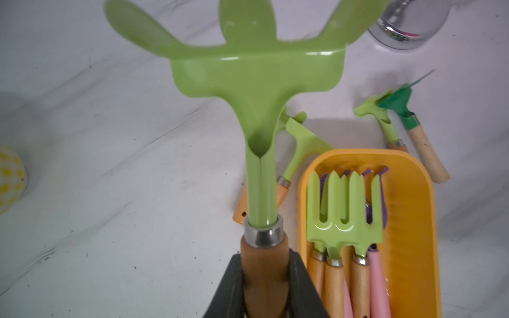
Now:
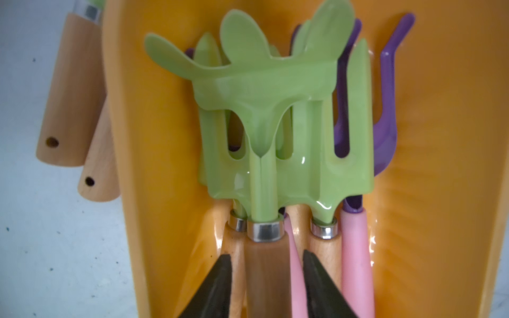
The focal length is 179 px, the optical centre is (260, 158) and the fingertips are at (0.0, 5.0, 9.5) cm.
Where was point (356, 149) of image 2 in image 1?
[375, 219]
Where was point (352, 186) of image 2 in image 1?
[374, 238]
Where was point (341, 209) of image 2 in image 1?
[368, 250]
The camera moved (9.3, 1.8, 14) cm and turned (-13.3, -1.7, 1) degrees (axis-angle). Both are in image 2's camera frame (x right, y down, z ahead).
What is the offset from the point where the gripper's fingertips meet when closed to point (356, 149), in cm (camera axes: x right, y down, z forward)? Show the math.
Same point in image 1: (375, 219)
Lens distortion: small, but non-square pixels can throw off triangulation
Depth by eye ≈ 9.8 cm
Right of the camera = (x − centre x) × depth / focal length = (356 − 260) × 9.8 / 179 = 5.3 cm
Down from the camera = (y − centre y) × depth / focal length = (149 − 158) × 9.8 / 179 = -0.5 cm
Offset = (right, down, depth) − fingertips = (5.3, -0.5, 9.8) − (0.0, 5.0, 9.5) = (5.3, -5.5, 0.3) cm
Between the fingers? no
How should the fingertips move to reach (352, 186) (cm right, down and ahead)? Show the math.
Same point in image 1: (374, 238)
Lens distortion: small, but non-square pixels can throw off triangulation
Depth by eye ≈ 9.9 cm
Right of the camera = (x − centre x) × depth / focal length = (352 − 260) × 9.9 / 179 = 5.1 cm
Down from the camera = (y − centre y) × depth / focal length = (186 − 158) × 9.9 / 179 = 1.5 cm
Offset = (right, down, depth) − fingertips = (5.1, 1.5, 9.9) − (0.0, 5.0, 9.5) = (5.1, -3.5, 0.4) cm
Between the fingers? no
